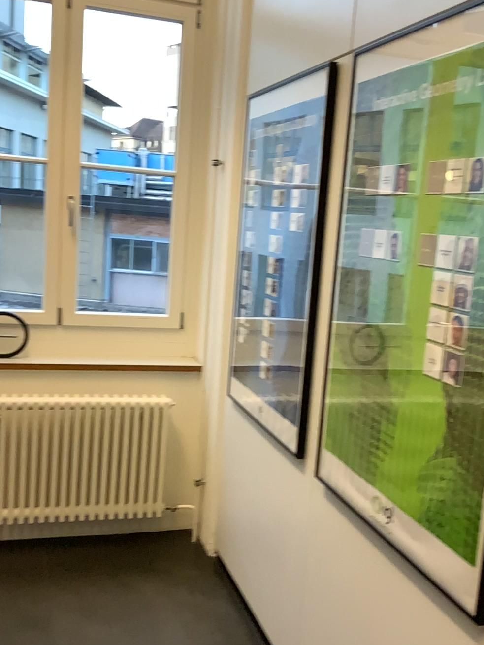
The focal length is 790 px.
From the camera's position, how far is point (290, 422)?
2.81 meters

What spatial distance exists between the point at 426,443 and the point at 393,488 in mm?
213

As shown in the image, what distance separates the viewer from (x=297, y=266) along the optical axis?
9.08 ft

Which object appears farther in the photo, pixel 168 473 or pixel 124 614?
pixel 168 473

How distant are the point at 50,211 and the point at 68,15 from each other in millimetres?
910

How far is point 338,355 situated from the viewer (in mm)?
2421

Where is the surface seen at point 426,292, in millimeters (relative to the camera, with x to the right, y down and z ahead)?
(442, -71, 1870)

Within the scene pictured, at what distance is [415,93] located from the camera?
77.8 inches

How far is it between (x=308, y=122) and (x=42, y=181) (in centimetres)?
162

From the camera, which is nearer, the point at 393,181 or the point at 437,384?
the point at 437,384

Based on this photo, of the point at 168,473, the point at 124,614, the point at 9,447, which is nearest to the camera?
the point at 124,614

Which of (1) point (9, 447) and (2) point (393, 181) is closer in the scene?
(2) point (393, 181)

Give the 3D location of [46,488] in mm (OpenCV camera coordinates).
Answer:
(-927, 787, 3754)

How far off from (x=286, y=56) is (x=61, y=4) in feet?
4.26

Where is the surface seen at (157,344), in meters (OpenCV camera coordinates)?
(-0.43, 0.11, 4.01)

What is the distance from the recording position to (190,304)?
3.99 meters

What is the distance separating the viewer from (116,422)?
379 cm

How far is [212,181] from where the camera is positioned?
3783mm

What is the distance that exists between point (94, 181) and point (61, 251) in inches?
15.1

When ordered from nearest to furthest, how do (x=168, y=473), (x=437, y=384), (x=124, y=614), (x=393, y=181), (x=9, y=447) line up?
(x=437, y=384)
(x=393, y=181)
(x=124, y=614)
(x=9, y=447)
(x=168, y=473)

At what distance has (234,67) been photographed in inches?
136

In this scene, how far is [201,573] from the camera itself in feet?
11.7

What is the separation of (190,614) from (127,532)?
84 cm
